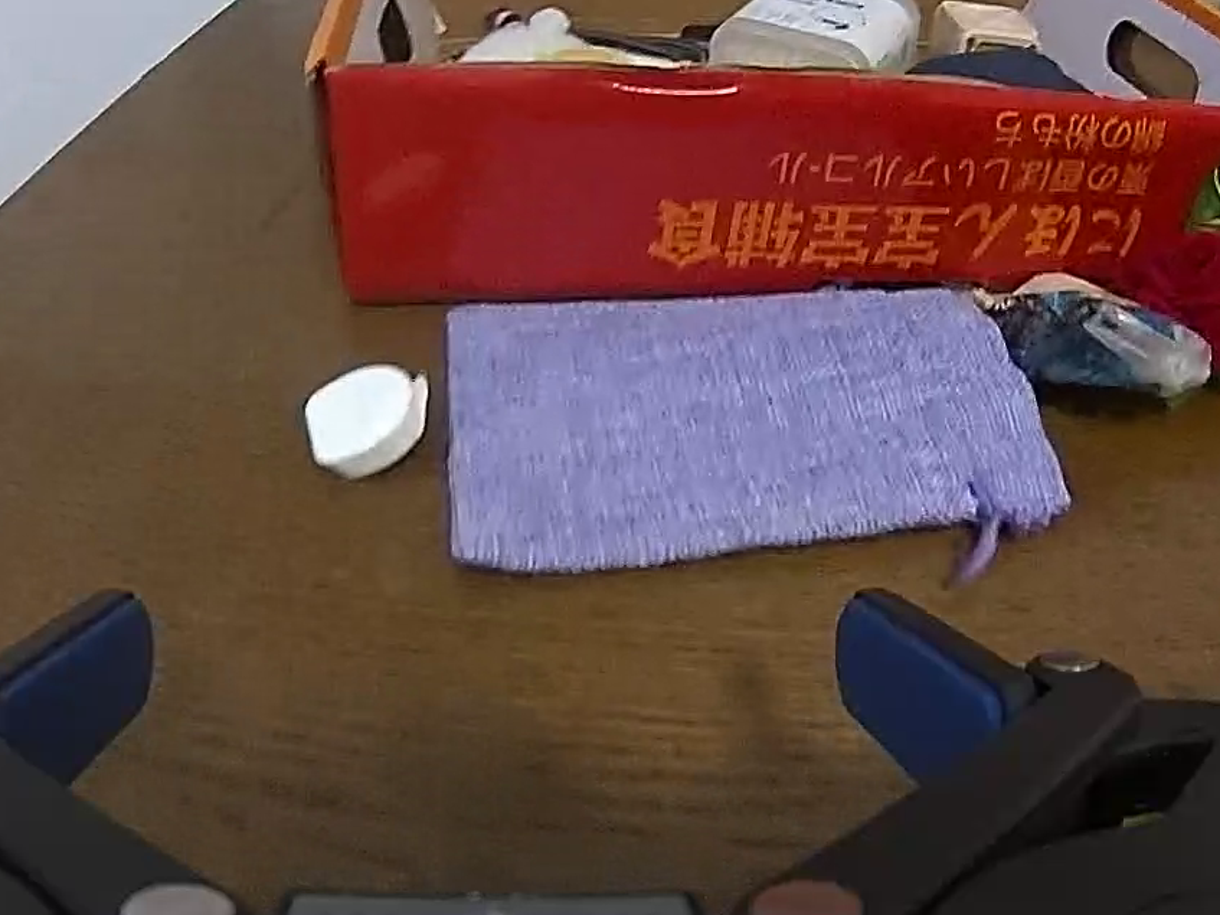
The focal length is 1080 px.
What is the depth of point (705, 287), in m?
0.304
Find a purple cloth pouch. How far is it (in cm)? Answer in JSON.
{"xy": [730, 430], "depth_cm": 25.1}
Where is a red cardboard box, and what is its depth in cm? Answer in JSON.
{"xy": [831, 221], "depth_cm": 28.9}
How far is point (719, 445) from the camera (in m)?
0.247
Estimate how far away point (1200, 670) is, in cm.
18.8
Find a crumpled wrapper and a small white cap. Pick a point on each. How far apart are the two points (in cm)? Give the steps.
Crumpled wrapper: at (1105, 350), depth ≈ 23.7 cm
Small white cap: at (366, 422), depth ≈ 24.9 cm
Gap in the image plane ≈ 18.1 cm
Depth gap = 24.9 - 23.7 = 1.2 cm
Straight-line distance = √(gap in the image plane² + depth gap²) = √(18.1² + 1.2²) = 18.1 cm
